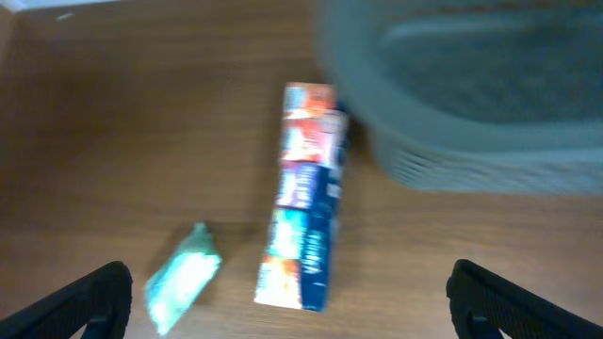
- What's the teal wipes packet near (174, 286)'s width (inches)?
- 2.2 in.
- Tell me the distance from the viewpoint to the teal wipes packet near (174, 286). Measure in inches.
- 14.3 in.
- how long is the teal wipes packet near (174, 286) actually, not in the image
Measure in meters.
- 0.110 m.
